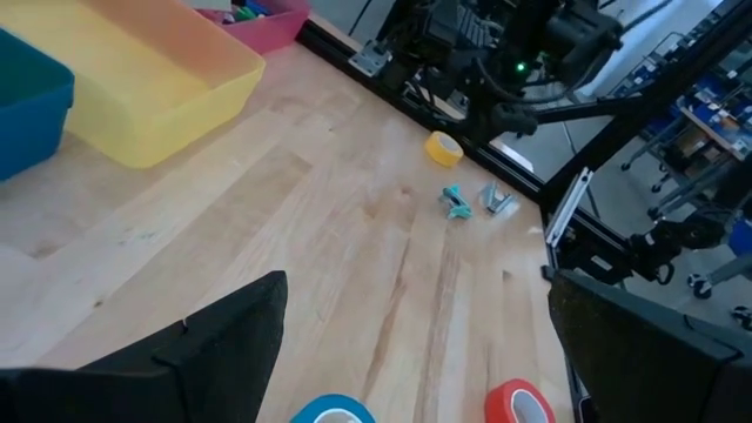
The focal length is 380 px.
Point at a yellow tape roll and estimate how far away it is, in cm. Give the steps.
Position in the image: (442, 147)
Endpoints: (428, 137), (457, 161)
Apparent size = √((457 − 428)² + (161 − 137)²) = 38 px
Actual size ≈ 6.1 cm
Distance from the camera = focal length × actual size ÷ apparent size = 380 × 6.1 ÷ 38 = 61.0 cm
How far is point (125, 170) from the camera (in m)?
0.315
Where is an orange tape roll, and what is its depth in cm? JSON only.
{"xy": [515, 401], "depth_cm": 34.5}
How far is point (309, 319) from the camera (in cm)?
31.1
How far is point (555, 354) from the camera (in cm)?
44.2
